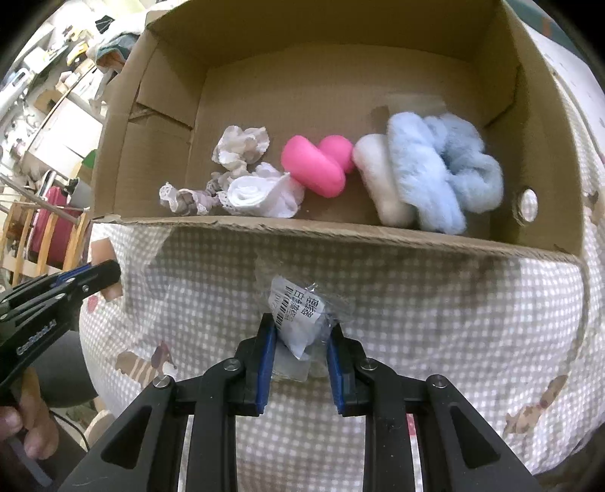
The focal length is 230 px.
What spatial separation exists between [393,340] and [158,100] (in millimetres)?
260

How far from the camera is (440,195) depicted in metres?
0.10

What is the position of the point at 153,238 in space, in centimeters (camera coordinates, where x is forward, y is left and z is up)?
(18.0, 13.3, 2.1)

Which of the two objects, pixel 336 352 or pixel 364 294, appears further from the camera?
pixel 364 294

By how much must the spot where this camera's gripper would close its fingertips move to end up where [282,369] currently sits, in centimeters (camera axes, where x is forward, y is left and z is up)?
(-1.3, 1.1, -2.1)

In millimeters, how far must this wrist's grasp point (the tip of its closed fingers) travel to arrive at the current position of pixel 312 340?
25

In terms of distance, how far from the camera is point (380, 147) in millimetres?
120

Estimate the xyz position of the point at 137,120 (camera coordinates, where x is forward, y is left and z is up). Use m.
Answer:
(0.127, 0.132, 0.115)

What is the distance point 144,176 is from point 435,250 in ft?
0.72

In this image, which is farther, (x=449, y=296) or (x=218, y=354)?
(x=218, y=354)

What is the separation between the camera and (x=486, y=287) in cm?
10.5

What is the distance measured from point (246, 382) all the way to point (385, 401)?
1.84 inches

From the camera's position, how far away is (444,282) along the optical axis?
0.377 ft

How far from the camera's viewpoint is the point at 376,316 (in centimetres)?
12.5

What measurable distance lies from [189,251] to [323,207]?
108 millimetres

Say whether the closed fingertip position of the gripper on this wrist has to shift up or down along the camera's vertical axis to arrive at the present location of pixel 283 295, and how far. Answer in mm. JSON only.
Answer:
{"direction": "up", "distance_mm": 20}

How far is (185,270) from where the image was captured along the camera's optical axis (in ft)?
0.55

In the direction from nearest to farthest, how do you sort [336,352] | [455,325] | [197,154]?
1. [336,352]
2. [455,325]
3. [197,154]

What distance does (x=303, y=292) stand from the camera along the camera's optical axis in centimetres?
10.8

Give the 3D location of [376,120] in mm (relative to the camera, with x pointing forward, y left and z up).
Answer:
(148, -58, 108)

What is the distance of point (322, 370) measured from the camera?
0.381 ft

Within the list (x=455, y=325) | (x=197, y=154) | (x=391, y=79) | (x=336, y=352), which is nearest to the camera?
(x=336, y=352)

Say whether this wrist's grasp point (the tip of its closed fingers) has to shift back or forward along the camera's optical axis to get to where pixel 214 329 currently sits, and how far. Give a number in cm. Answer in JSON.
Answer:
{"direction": "forward", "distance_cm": 2.7}

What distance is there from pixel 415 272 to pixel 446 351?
52mm

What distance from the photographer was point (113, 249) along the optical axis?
14.5 centimetres

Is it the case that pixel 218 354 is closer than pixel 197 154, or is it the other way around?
pixel 218 354
